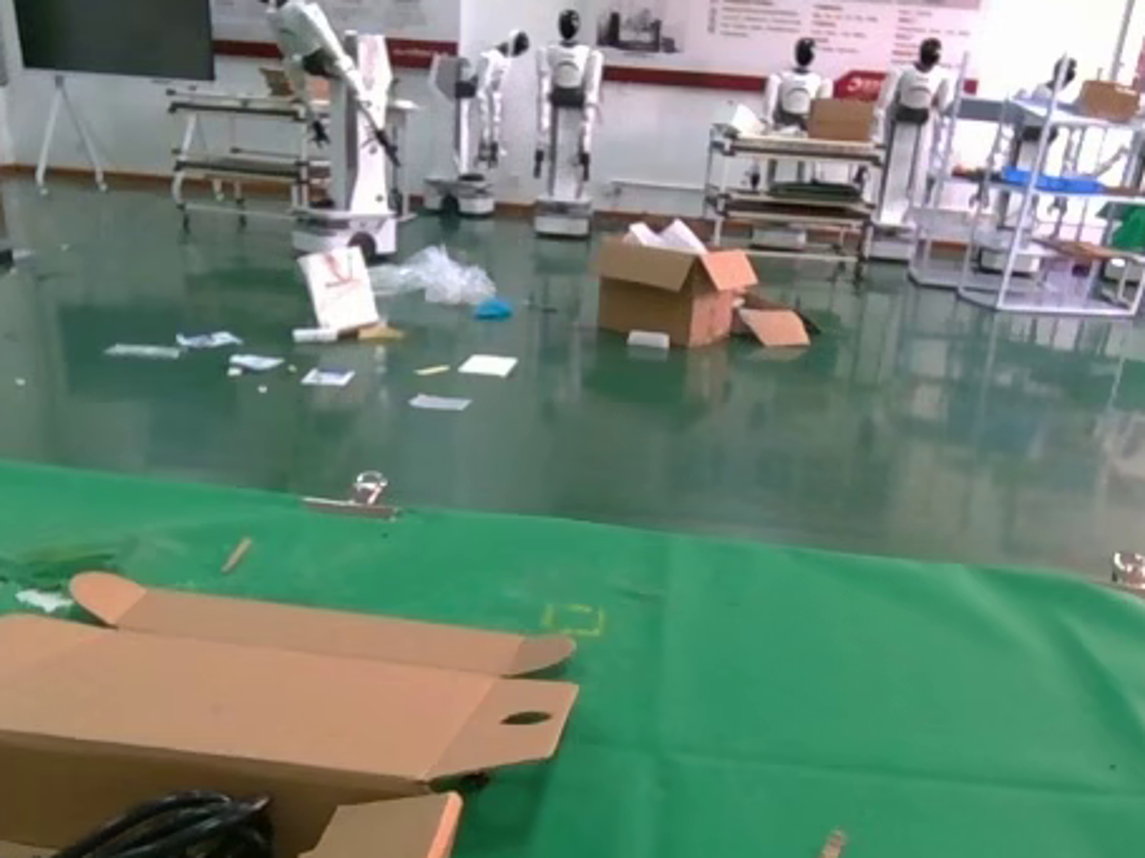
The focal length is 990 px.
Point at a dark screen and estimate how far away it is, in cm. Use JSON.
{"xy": [109, 6], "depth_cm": 470.4}
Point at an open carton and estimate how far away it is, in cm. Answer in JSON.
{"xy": [673, 295], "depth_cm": 372.0}
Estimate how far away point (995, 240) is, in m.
4.58
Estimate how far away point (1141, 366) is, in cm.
380.3
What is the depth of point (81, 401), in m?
2.81
